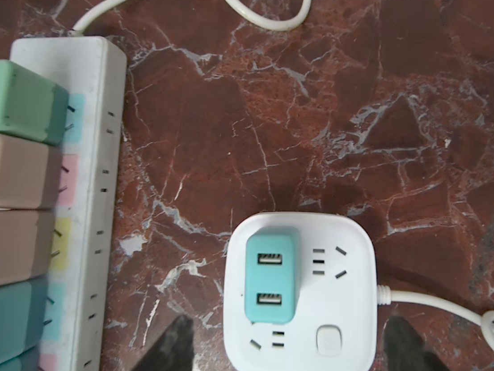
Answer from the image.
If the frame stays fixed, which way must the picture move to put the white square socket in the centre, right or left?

Left

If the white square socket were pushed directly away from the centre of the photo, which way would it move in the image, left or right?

Right

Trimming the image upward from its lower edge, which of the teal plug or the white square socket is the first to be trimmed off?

The white square socket

